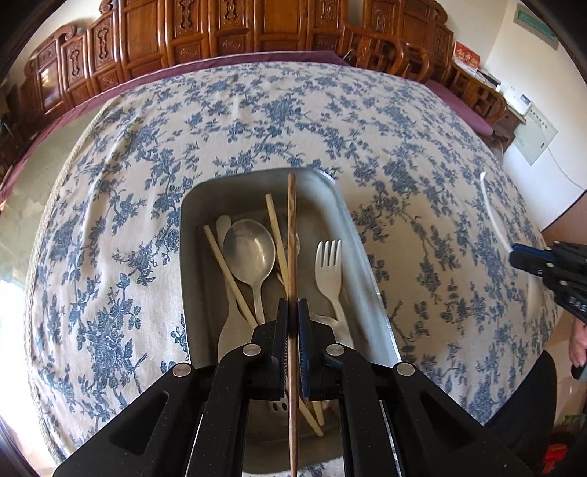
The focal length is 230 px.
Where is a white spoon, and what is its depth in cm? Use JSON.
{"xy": [237, 332], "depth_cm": 15.9}
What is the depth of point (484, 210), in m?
0.27
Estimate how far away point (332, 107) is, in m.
0.33
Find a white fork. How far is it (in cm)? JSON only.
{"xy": [329, 255], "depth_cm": 18.4}
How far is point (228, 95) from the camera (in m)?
0.33
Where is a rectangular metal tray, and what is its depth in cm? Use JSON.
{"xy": [235, 196], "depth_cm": 18.5}
